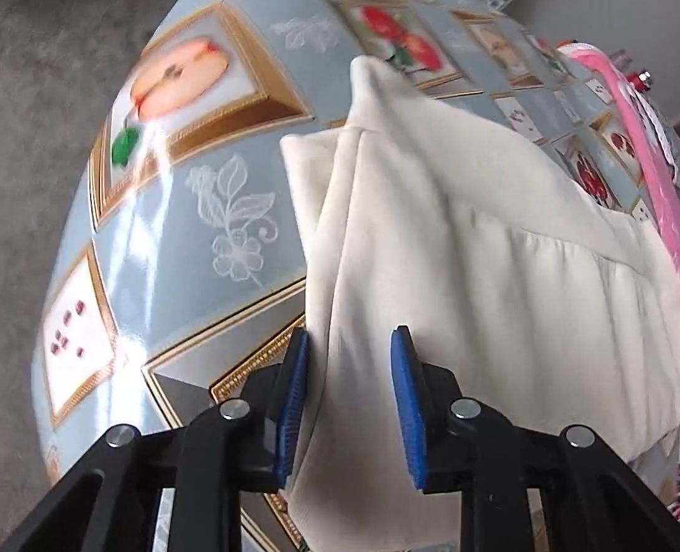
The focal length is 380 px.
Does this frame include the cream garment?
yep
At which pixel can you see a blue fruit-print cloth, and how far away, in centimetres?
(200,222), 15.5 centimeters
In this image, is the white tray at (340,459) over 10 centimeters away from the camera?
No white tray in view, so I can't say.
